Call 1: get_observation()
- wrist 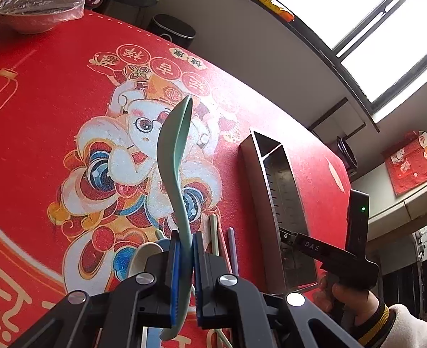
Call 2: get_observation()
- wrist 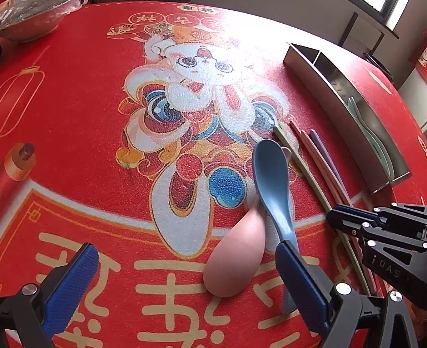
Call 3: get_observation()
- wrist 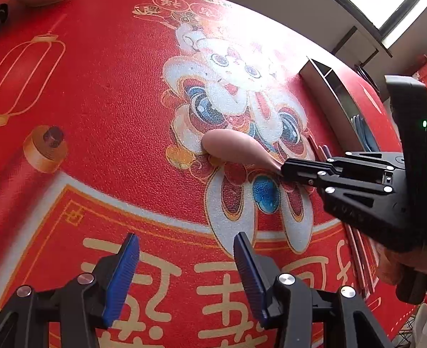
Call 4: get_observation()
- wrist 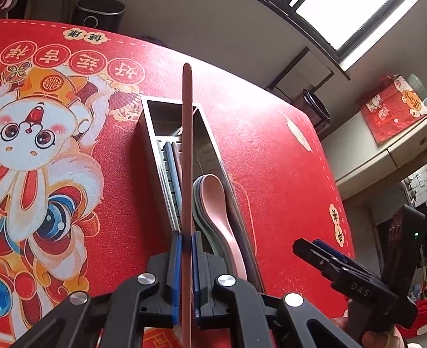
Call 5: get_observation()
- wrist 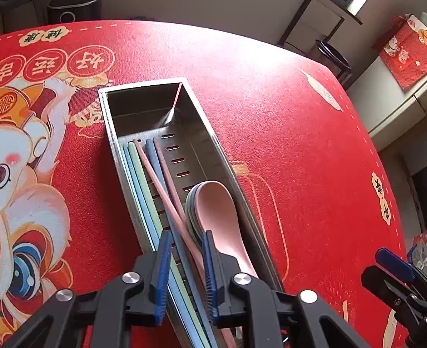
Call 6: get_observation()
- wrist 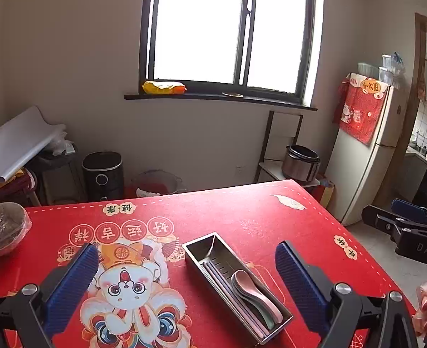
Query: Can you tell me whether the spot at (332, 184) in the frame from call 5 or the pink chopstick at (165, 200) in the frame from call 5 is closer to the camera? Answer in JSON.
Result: {"answer": "pink chopstick at (165, 200) in the frame from call 5"}
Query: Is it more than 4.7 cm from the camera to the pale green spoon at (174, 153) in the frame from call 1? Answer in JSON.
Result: {"answer": true}
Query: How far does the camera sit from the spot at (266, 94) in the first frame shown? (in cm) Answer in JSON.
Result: {"answer_cm": 135.7}
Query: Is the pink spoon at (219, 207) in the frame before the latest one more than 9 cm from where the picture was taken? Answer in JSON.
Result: {"answer": true}
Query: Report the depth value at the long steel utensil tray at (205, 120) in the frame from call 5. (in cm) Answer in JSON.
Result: {"answer_cm": 20.7}
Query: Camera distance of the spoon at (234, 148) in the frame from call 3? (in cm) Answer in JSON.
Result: {"answer_cm": 19.8}
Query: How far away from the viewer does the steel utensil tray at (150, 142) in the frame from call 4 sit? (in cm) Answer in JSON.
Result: {"answer_cm": 24.1}
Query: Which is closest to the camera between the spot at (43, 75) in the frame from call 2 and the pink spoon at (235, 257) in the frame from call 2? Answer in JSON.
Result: {"answer": "pink spoon at (235, 257) in the frame from call 2"}
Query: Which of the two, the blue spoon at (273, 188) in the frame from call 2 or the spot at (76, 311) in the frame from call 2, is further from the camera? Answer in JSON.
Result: {"answer": "blue spoon at (273, 188) in the frame from call 2"}
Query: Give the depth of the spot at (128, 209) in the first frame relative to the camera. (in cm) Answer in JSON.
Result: {"answer_cm": 22.8}
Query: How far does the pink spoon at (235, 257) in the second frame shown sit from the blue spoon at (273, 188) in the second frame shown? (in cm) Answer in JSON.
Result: {"answer_cm": 6.6}
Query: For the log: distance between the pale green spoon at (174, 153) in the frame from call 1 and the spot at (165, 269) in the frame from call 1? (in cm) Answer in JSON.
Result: {"answer_cm": 5.6}
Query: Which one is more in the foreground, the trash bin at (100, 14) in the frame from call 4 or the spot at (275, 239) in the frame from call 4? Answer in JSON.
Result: {"answer": "spot at (275, 239) in the frame from call 4"}
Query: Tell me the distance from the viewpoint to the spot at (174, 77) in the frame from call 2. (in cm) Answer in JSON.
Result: {"answer_cm": 25.3}
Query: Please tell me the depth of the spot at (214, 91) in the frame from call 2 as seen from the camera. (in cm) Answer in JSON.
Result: {"answer_cm": 25.5}
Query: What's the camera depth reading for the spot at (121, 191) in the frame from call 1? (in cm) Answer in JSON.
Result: {"answer_cm": 23.3}
